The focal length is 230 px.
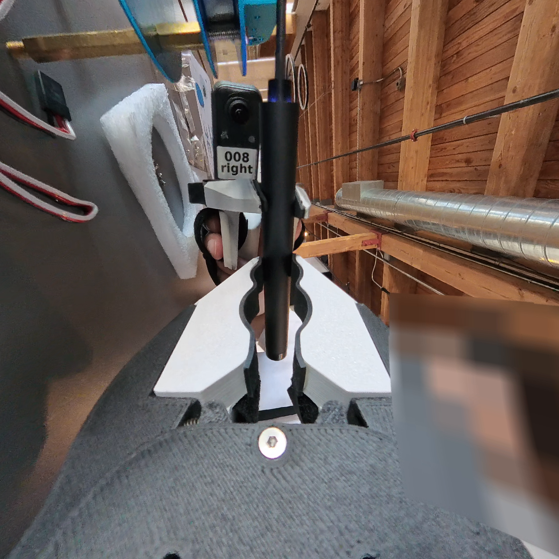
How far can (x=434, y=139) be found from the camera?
2.725 m

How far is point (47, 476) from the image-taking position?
6.9 centimetres

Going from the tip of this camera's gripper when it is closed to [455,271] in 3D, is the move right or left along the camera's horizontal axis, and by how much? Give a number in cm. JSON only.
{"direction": "right", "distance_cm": 150.9}

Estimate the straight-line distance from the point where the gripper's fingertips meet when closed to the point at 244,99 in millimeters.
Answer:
155

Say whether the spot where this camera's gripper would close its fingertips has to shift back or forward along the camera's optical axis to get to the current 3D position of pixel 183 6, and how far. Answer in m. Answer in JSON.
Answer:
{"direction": "forward", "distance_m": 0.174}

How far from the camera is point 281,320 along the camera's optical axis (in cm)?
14.4

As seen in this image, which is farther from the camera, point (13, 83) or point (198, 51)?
point (198, 51)

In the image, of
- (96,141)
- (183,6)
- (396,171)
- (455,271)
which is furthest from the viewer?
(396,171)

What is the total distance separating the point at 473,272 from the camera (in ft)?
6.039

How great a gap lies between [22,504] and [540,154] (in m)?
2.771

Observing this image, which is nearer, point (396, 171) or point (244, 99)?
point (244, 99)

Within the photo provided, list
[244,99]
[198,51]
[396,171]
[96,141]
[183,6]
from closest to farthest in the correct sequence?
[96,141] → [244,99] → [183,6] → [198,51] → [396,171]

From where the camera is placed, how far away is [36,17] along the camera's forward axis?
9.1 centimetres

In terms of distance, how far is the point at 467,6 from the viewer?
2.135 m

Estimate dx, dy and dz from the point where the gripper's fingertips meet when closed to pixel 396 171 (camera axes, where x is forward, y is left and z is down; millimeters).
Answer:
(3332, -1746, -1593)

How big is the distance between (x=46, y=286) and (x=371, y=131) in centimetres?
469.0

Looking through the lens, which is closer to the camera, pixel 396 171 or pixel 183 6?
pixel 183 6

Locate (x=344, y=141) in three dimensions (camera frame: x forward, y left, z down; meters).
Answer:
(4.875, -1.359, -2.866)

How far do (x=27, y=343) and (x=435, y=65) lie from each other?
12.350 ft

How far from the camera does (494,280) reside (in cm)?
168.3

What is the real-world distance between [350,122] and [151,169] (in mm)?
5694

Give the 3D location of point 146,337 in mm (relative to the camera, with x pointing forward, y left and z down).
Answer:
(135, 77, 33)

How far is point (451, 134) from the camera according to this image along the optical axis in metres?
2.505

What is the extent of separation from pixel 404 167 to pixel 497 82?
0.984m

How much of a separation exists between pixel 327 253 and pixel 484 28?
2.432 m

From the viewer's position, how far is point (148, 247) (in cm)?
15.4

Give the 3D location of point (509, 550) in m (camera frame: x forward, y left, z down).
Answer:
(0.040, -0.039, 0.046)
